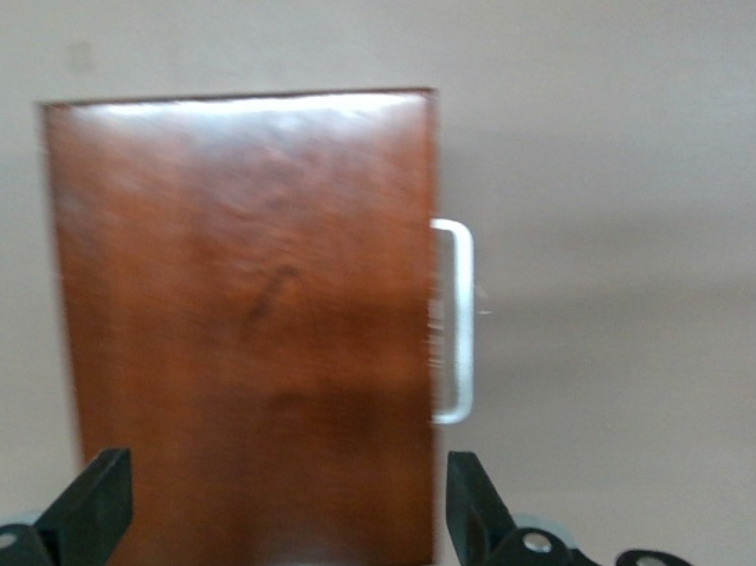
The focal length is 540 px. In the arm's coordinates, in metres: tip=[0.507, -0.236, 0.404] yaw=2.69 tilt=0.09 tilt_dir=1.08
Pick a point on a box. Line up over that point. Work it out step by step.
Box: at (244, 339)
Going straight down, the gripper lands at: (310, 300)
Offset right in the image ~ -0.045 m
Offset up in the image ~ -0.026 m
Image right, in the arm's axes = (cos(yaw), sin(yaw)) = (cos(2.69), sin(2.69)) = (-0.900, 0.436)
Image up, in the arm's axes = (-sin(yaw), cos(yaw)) = (-0.436, -0.900)
Move = offset right * image right + offset up * image up = -0.045 * (-0.900, 0.436) + (-0.026) * (-0.436, -0.900) = (0.052, 0.004) m
New position = tip + move = (0.507, -0.236) + (0.052, 0.004) = (0.559, -0.232) m
Distance to move = sqrt(0.052**2 + 0.004**2) = 0.052 m
Lined up already (within 0.02 m)? 0.052 >= 0.02, so no
